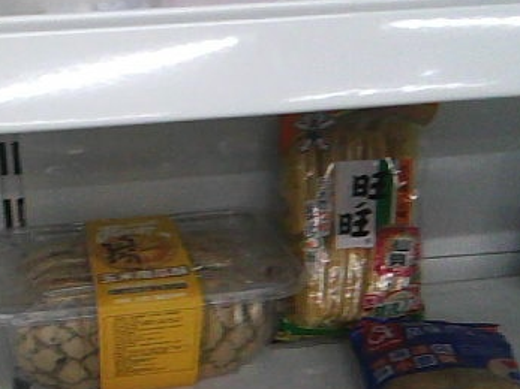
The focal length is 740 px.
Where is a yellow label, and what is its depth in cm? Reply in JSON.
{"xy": [146, 280], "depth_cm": 52.2}
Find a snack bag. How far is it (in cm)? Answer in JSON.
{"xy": [348, 160], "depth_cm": 59.0}
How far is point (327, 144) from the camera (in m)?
0.590
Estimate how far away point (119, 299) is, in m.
0.503
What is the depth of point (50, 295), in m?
0.518
